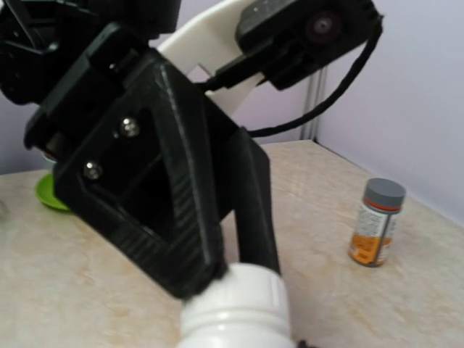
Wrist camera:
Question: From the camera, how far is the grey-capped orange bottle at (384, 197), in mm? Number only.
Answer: 421

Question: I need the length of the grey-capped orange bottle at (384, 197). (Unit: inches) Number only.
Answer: 4.6

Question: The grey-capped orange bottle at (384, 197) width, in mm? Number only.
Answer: 49

